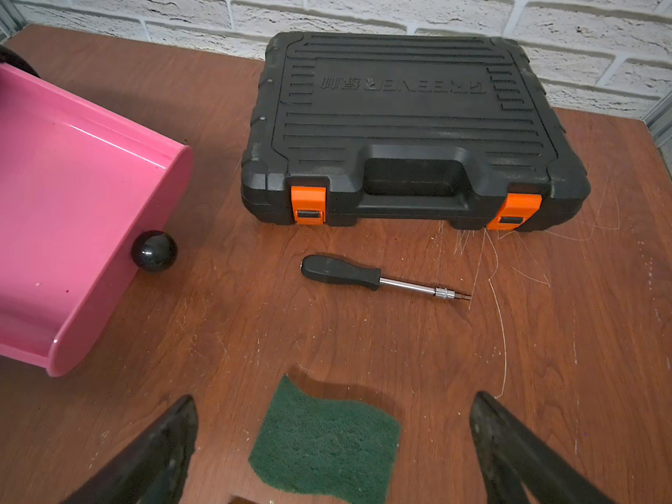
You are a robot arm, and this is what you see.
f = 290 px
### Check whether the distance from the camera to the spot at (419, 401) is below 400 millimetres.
yes

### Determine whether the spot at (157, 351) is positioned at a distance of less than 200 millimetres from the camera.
no

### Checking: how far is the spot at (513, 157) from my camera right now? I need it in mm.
about 298 millimetres

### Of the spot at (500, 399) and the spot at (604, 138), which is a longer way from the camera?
the spot at (604, 138)

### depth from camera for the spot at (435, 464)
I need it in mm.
about 251 millimetres

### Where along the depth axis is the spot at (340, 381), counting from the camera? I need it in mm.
about 276 millimetres

